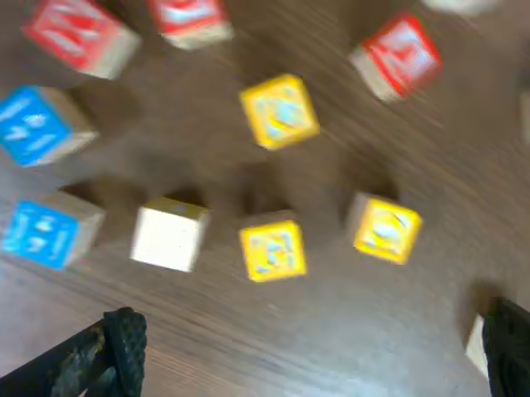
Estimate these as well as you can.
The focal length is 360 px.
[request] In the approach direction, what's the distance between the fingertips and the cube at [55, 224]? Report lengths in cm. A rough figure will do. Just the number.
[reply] 9
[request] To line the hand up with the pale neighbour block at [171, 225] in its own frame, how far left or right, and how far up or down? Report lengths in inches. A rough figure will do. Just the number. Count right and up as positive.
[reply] [-3, -1]
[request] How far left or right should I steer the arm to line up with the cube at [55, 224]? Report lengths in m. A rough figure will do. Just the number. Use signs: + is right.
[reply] -0.13
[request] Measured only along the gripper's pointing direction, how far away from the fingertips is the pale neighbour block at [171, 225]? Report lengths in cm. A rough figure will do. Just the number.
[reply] 10
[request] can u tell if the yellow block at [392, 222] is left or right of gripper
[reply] right
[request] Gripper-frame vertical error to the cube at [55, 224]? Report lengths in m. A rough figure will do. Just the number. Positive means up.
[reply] -0.02
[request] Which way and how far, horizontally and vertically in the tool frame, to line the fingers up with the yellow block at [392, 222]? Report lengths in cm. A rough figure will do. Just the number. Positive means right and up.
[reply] [5, -3]
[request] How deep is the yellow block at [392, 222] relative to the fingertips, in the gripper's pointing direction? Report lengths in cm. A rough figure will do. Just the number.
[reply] 11
